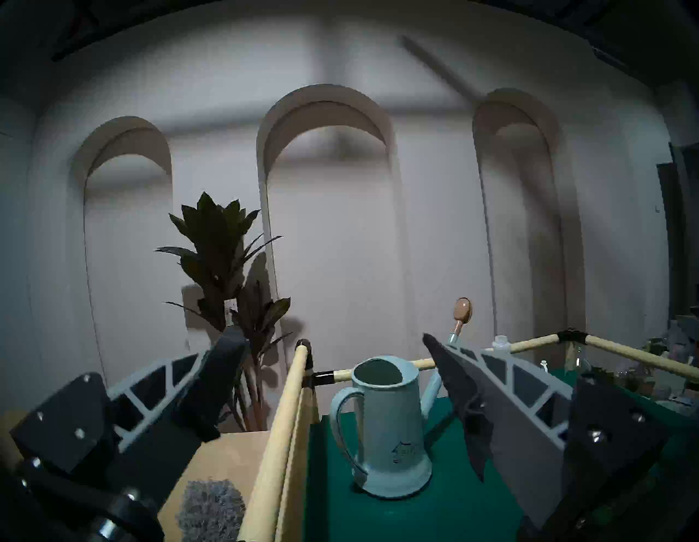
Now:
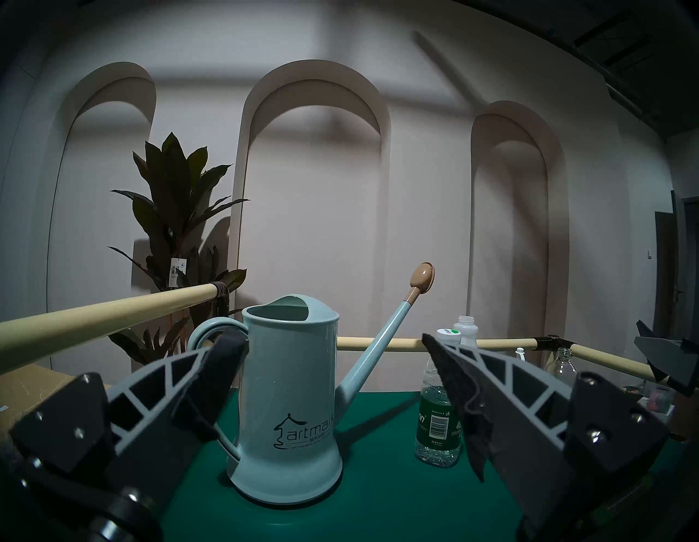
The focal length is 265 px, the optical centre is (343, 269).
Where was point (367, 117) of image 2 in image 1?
[370, 129]
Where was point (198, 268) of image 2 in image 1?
[246, 304]
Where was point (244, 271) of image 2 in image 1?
[288, 300]
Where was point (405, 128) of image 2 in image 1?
[410, 136]
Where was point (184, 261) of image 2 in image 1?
[234, 301]
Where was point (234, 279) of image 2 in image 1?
[280, 308]
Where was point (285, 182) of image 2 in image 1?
[306, 207]
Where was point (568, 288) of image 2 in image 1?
[584, 259]
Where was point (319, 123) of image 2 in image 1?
[327, 145]
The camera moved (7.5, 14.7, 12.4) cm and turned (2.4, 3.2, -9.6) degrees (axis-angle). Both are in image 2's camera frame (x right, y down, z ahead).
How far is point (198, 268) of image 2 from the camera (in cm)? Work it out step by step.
Match in image 1: (246, 304)
Lens distortion: small
Corrected for the turn = (246, 304) rotated by (-2.4, -3.2, 9.6) degrees = (223, 298)
Disparity in y = 298 − 268 = 30 px
Pixels from centre = 298 − 269 = 29 px
Depth = (focal length × move down − pixels from centre × move ahead) / disparity = (265 × 14.7 − 29 × 12.4) / 30 = (3895.5 − 359.6) / 30 = 3535.9 / 30 = 117.9 cm
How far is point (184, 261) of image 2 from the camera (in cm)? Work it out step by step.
Match in image 1: (234, 301)
Lens distortion: too large to triangulate
Estimated depth ≈ 111.5 cm
